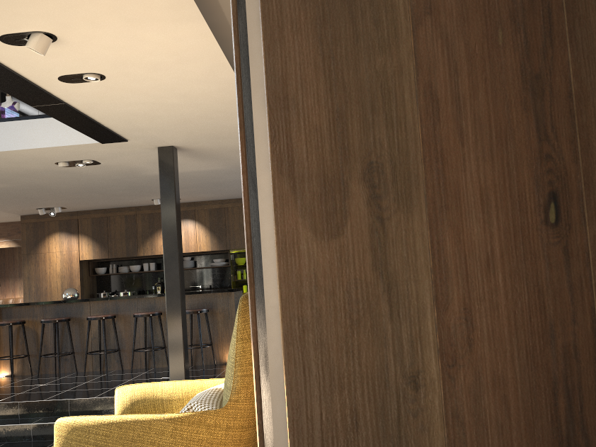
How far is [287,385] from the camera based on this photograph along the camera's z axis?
1230 millimetres

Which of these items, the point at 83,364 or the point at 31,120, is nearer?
the point at 31,120

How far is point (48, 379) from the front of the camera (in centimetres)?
838

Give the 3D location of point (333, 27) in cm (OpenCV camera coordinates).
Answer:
(7, -40, 128)

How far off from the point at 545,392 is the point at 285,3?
0.92 metres

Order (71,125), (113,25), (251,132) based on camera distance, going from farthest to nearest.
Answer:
(71,125)
(113,25)
(251,132)

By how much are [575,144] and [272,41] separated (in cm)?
63

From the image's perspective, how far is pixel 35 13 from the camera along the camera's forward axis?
348cm

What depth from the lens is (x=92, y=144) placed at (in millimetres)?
6659

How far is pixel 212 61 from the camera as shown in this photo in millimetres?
4425

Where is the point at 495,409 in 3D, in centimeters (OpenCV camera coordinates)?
(38, 35, 120)

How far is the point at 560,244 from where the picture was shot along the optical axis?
1.21m

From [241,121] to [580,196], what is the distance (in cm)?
68

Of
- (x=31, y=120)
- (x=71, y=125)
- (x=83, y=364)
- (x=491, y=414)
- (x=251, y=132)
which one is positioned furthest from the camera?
(x=83, y=364)

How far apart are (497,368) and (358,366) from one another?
0.26 metres

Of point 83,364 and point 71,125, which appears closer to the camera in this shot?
point 71,125

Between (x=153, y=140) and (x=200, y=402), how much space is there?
4.61 meters

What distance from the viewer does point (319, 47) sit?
128 centimetres

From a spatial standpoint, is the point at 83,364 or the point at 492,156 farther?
the point at 83,364

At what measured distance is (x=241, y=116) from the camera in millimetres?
1293

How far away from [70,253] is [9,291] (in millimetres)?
3328

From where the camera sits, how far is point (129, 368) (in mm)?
8857

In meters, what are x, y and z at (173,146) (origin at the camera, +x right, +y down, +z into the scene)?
(-1.40, -0.86, 7.00)
